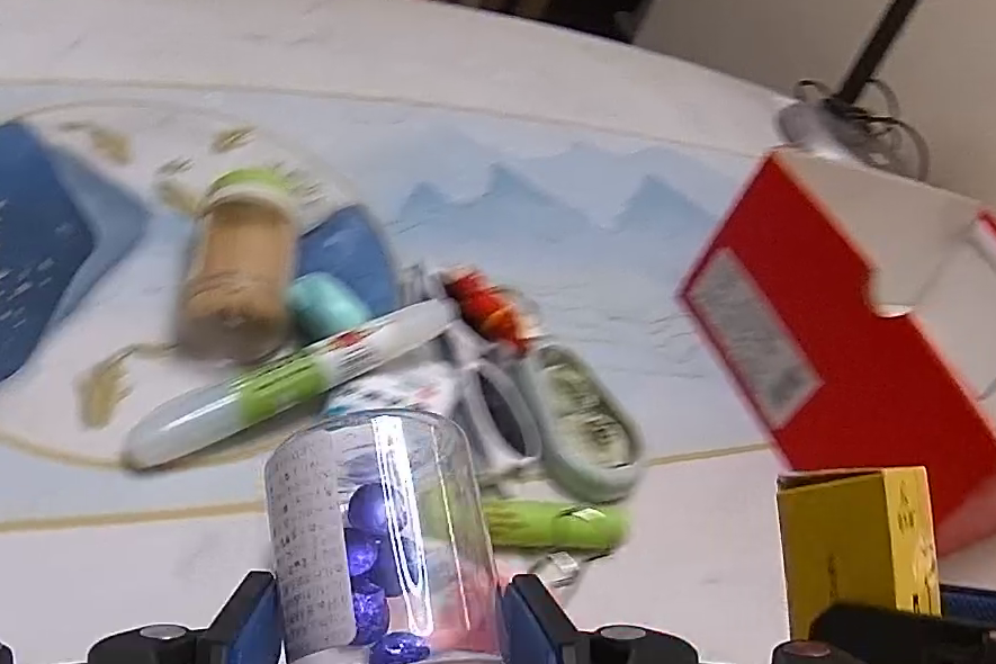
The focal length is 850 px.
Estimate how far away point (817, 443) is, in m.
0.393
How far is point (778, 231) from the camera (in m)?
0.407
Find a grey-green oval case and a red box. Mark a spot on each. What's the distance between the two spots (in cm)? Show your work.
Grey-green oval case: pixel (591, 436), depth ≈ 36.2 cm
Red box: pixel (879, 319), depth ≈ 35.2 cm
Offset in the image plane ≈ 15.4 cm
Depth offset = 36.2 - 35.2 = 1.0 cm
Straight-line distance = √(offset in the image plane² + depth offset²) = √(15.4² + 1.0²) = 15.4 cm
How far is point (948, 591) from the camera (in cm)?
17.3
